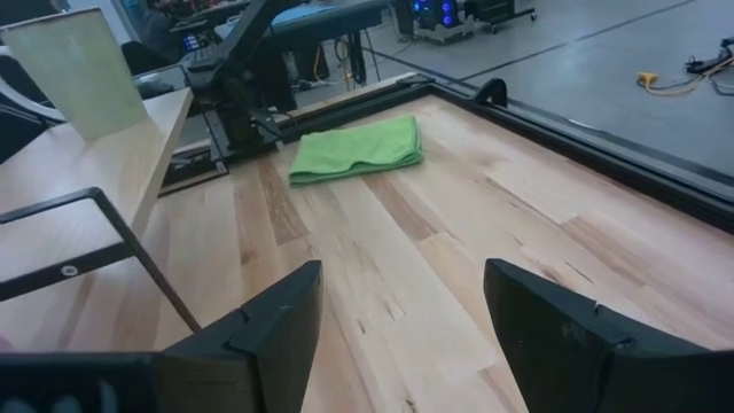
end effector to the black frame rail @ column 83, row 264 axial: 9.0 centimetres
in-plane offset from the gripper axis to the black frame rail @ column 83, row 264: 17.4 centimetres left; 4.9 centimetres down
